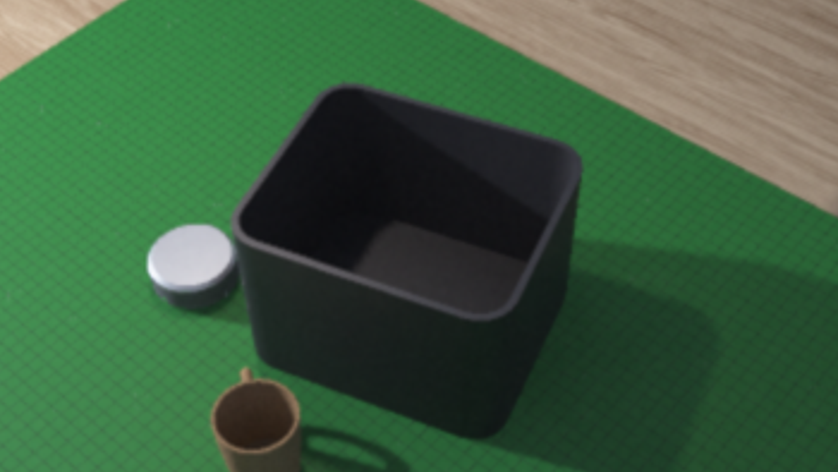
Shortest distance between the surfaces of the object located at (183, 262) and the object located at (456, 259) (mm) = 45
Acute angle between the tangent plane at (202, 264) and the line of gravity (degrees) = 90
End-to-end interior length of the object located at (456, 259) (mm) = 239
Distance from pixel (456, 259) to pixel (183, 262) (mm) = 264
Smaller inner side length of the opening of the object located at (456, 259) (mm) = 201
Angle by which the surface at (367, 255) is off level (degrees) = 0
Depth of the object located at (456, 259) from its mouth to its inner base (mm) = 165
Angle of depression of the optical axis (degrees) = 48
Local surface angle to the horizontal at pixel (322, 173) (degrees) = 90
